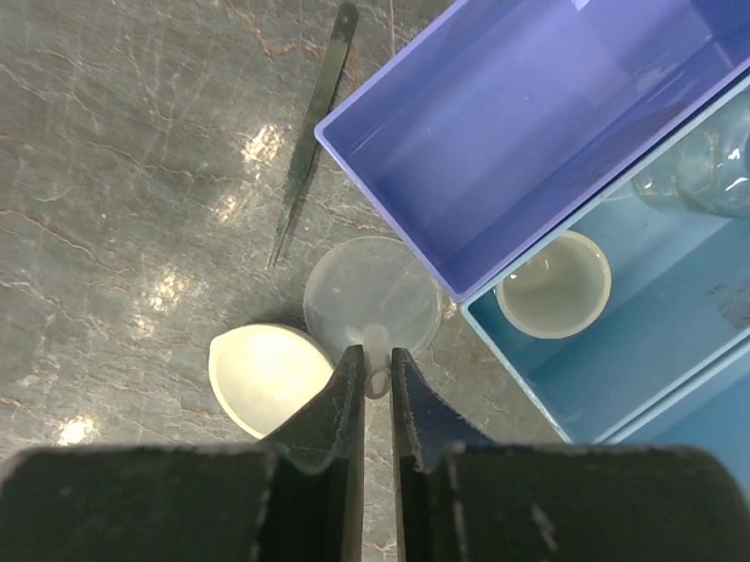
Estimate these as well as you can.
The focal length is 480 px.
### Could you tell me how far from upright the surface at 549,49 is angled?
89 deg

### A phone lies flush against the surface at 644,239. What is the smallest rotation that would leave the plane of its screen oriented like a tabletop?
1 deg

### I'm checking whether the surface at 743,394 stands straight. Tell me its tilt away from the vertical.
3 deg

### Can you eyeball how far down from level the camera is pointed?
80 deg

